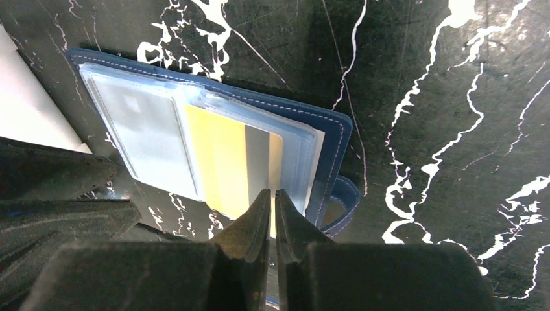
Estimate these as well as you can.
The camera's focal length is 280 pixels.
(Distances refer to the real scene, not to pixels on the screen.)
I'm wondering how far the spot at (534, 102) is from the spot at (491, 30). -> Approx. 3.2 centimeters.
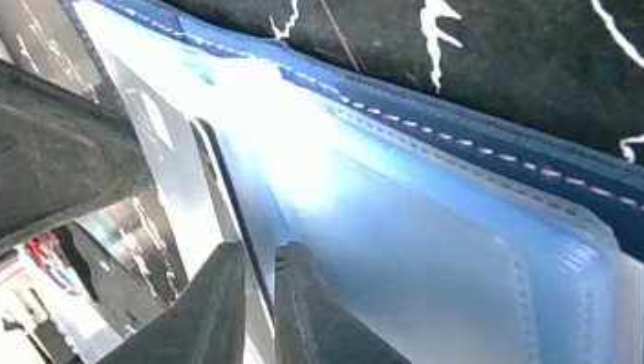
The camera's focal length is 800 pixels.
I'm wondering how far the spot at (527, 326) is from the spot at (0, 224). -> Approx. 12.8 centimeters.
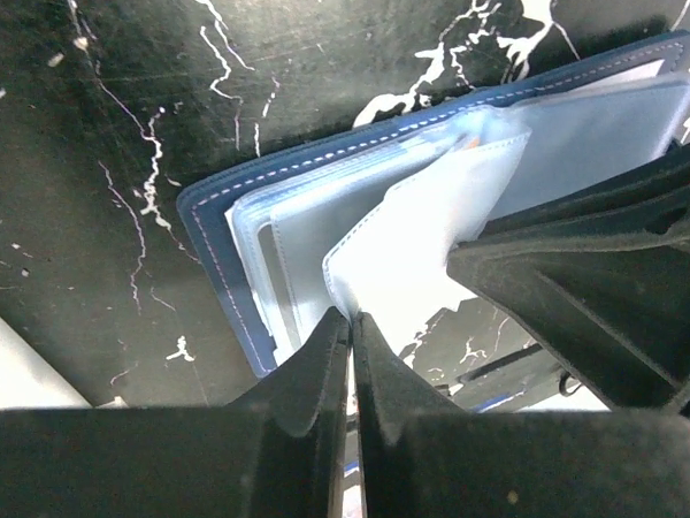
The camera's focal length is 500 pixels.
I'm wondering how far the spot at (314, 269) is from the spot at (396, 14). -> Approx. 7.0 centimeters.
